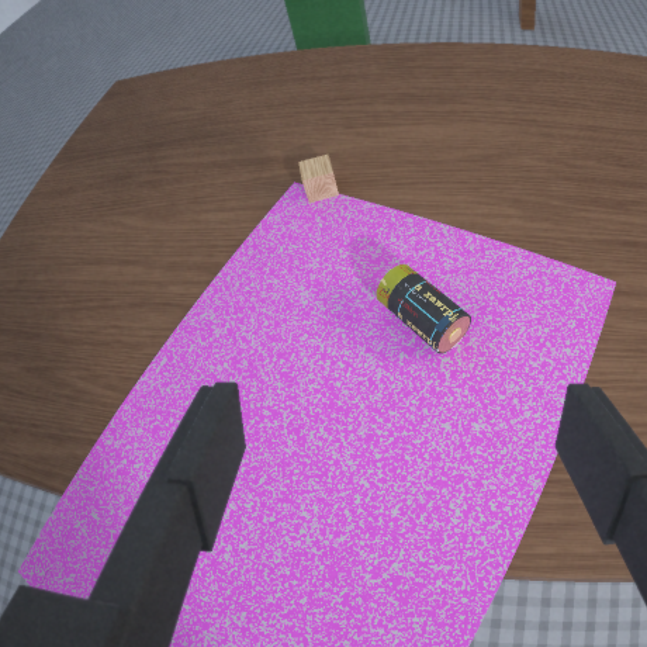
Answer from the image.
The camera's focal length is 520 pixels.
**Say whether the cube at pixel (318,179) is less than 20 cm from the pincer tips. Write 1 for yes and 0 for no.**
0

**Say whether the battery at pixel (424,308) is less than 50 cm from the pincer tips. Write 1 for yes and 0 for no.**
1

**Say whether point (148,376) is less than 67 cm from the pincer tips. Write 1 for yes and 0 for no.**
1

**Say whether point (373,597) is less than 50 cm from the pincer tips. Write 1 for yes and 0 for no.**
1

